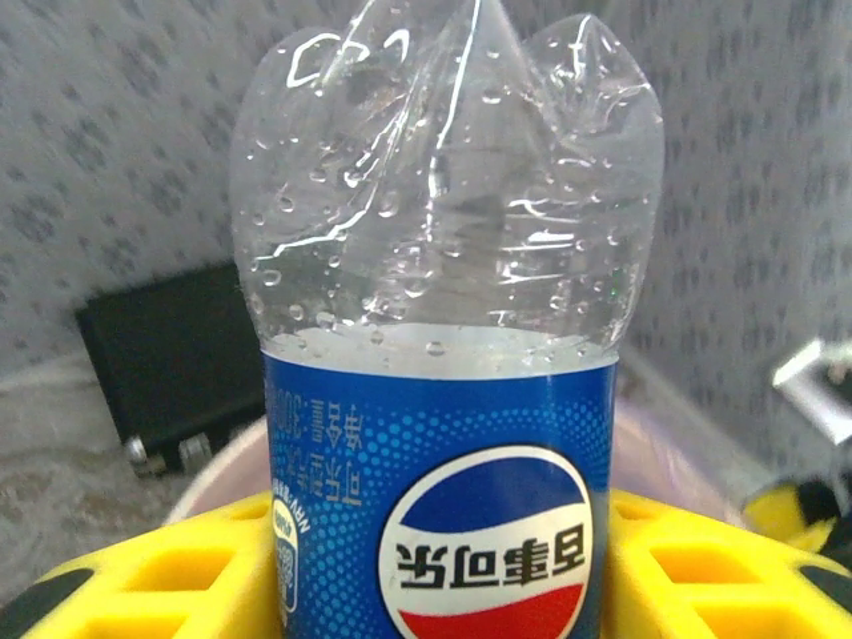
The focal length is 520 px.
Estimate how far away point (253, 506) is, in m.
0.082
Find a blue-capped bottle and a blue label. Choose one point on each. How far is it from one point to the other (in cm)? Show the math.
Blue-capped bottle: at (416, 356), depth ≈ 5.9 cm
Blue label: at (439, 511), depth ≈ 5.6 cm
Gap in the image plane ≈ 1.7 cm
Depth gap = 5.9 - 5.6 = 0.3 cm
Straight-line distance = √(gap in the image plane² + depth gap²) = √(1.7² + 0.3²) = 1.7 cm
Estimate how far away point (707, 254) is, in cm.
68.2
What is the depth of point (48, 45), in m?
0.399
